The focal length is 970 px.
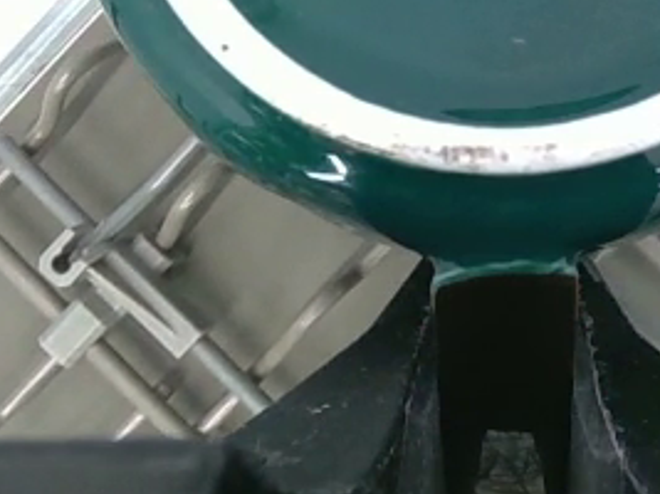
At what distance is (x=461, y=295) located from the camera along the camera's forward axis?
0.342 feet

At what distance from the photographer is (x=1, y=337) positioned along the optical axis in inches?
7.69

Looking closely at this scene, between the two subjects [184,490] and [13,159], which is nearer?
[184,490]

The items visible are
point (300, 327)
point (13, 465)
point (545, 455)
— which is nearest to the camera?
point (13, 465)

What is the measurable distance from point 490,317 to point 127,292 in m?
0.095

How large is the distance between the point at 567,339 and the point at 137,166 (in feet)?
0.339

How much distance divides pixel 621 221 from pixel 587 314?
26mm

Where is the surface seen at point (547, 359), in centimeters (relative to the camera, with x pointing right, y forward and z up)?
(2.4, 10.6, -1.3)

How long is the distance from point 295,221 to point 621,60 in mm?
103

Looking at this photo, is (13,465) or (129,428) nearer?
(13,465)

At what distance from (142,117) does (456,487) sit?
0.100 m

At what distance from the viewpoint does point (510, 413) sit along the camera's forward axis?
11.1 centimetres

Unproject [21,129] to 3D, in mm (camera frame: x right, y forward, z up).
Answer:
(-57, 191, 22)

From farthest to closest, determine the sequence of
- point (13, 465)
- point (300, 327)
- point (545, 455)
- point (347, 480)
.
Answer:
point (300, 327) → point (545, 455) → point (347, 480) → point (13, 465)

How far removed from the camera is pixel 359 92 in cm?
8.6

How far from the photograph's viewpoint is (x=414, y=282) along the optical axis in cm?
12.9

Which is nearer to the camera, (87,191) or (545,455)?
(545,455)

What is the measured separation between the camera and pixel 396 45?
86 mm

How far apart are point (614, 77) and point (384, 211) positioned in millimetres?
24

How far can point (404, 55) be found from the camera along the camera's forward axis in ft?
0.282

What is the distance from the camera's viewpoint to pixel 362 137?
8.5 cm

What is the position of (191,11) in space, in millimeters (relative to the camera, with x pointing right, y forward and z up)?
(-12, 87, 21)

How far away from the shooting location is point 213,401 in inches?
7.33
